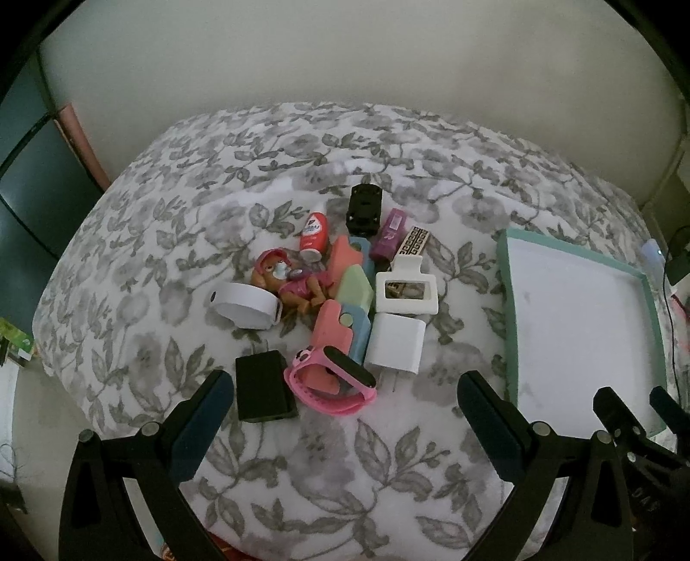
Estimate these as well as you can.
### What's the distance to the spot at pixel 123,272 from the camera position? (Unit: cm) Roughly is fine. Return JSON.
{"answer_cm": 28}

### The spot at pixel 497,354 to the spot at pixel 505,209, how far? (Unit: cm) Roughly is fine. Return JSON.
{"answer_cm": 18}

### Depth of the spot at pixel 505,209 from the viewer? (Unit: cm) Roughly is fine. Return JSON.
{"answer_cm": 27}

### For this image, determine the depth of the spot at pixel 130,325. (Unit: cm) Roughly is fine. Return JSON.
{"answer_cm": 24}

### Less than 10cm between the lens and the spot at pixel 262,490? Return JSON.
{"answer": false}

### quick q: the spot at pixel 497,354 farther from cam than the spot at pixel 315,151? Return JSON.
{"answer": false}

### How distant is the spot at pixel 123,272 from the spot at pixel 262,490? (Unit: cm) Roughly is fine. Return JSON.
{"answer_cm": 34}

